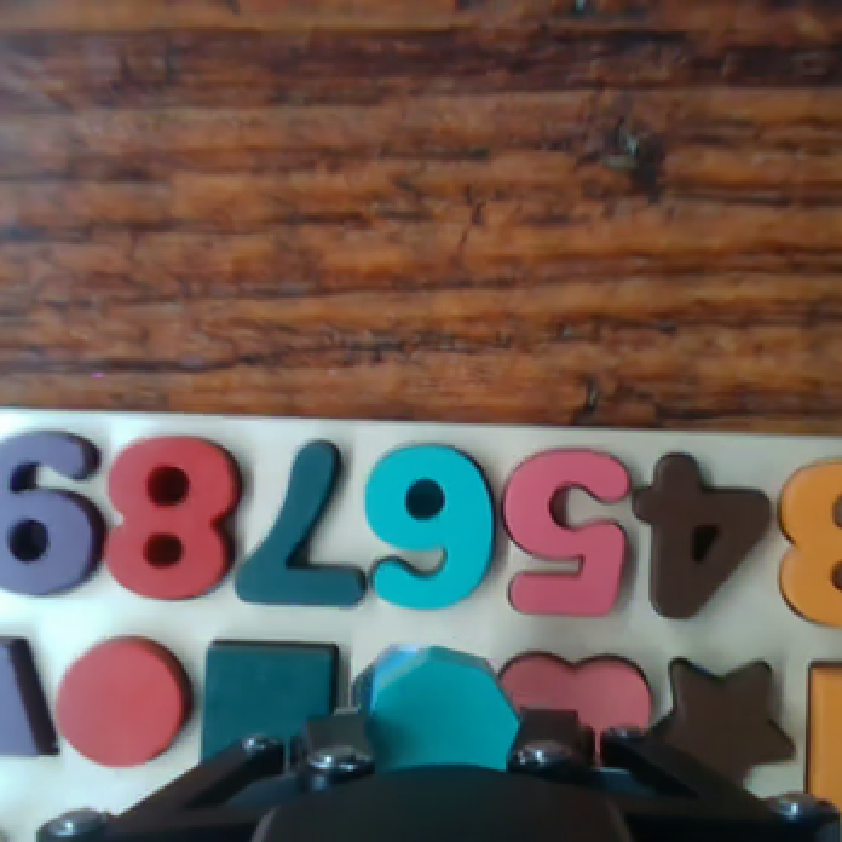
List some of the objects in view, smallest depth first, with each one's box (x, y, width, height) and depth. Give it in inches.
1. colorful number block: [503, 450, 129, 167], 12.1 in
2. brown star block: [653, 658, 143, 126], 12.1 in
3. dark green square block: [201, 641, 138, 116], 12.1 in
4. pink heart block: [501, 653, 152, 83], 12.1 in
5. brown star block: [634, 455, 138, 164], 12.1 in
6. colorful number block: [235, 440, 130, 167], 12.1 in
7. red circle block: [56, 636, 135, 131], 12.1 in
8. red circle block: [106, 438, 134, 162], 12.3 in

